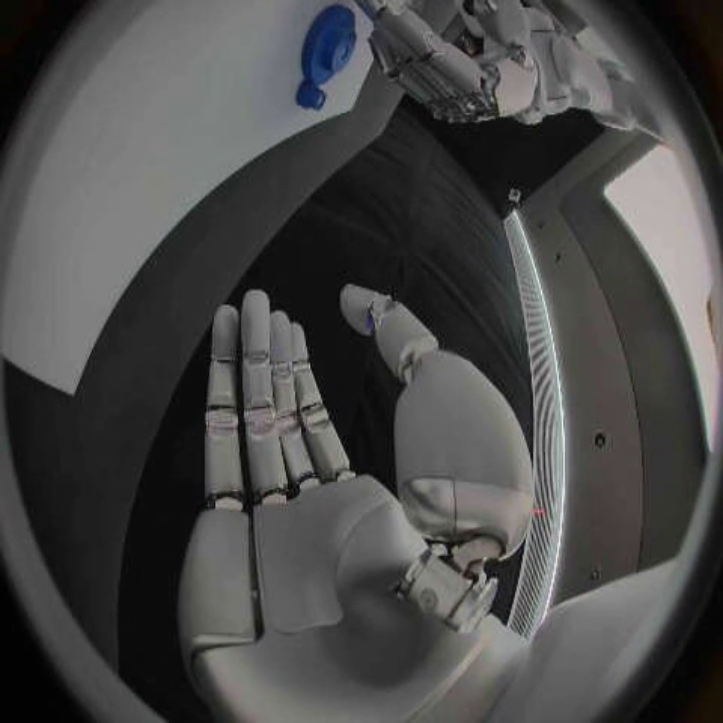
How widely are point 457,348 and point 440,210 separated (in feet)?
2.494

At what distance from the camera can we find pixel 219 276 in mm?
173

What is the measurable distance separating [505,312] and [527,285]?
2.470 ft

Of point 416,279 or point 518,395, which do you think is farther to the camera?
point 518,395

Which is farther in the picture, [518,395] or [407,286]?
[518,395]

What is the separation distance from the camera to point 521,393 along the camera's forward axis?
1078 millimetres

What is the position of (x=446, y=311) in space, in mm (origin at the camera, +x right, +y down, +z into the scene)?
(399, -172, 836)

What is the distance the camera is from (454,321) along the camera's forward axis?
33.30 inches

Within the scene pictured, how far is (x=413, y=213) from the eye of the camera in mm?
895

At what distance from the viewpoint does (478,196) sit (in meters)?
1.650

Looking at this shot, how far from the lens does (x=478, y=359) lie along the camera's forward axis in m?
0.880

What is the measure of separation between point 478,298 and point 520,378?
574mm

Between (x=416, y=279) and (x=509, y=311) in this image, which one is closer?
(x=416, y=279)

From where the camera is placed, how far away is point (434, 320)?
0.777 m

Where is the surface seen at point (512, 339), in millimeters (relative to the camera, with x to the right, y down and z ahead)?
(1101, -110, 1172)

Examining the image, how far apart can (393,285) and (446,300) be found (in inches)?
12.49

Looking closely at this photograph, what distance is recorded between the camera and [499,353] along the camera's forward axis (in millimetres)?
1017

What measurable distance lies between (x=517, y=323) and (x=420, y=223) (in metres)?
1.082

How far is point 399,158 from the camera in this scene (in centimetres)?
101.6

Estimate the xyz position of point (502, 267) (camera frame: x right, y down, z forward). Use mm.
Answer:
(1264, -641, 1418)

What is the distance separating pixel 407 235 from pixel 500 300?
903 millimetres
